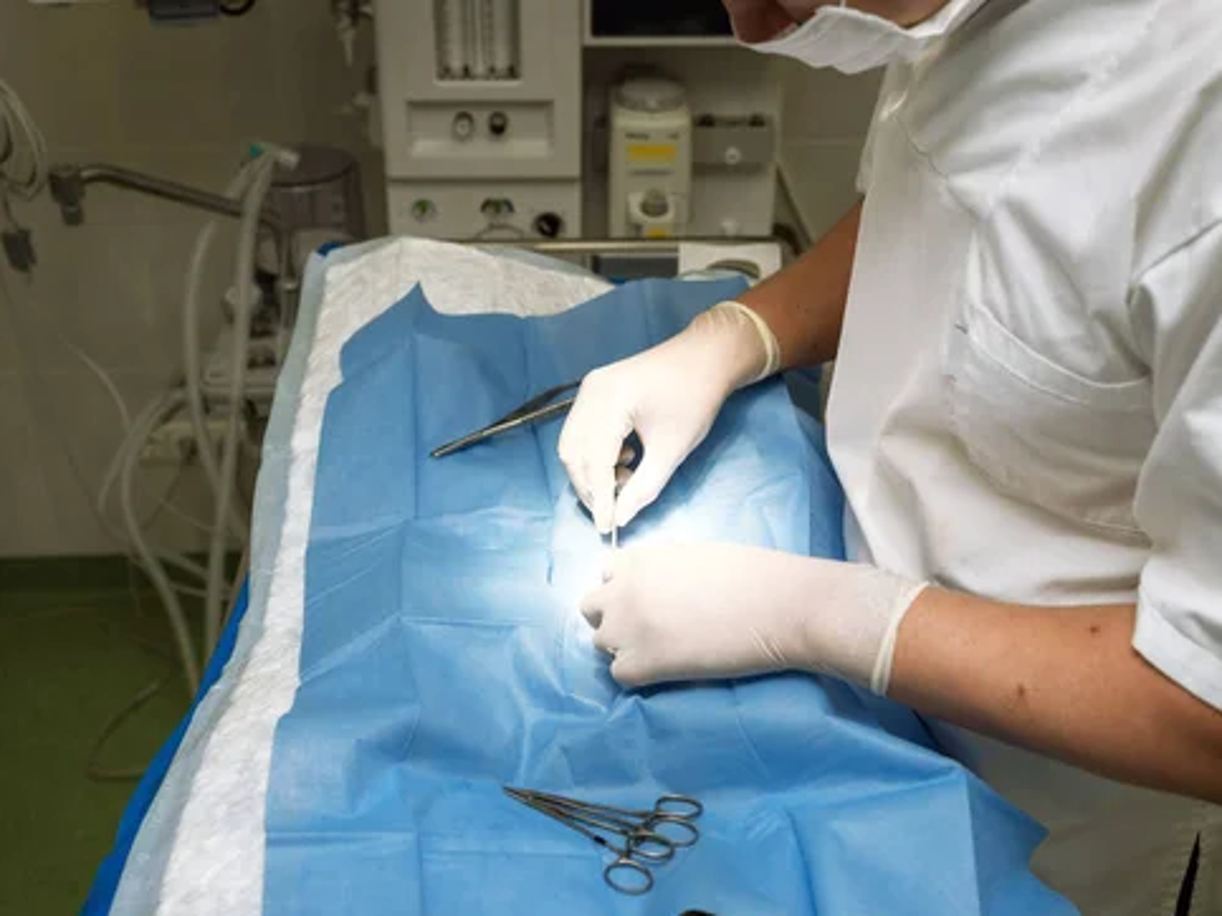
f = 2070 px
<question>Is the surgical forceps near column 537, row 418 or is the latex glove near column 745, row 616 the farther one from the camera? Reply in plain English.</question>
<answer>Between the surgical forceps near column 537, row 418 and the latex glove near column 745, row 616, the object deeper in the scene is the surgical forceps.</answer>
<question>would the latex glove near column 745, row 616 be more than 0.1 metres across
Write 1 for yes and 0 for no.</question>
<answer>0</answer>
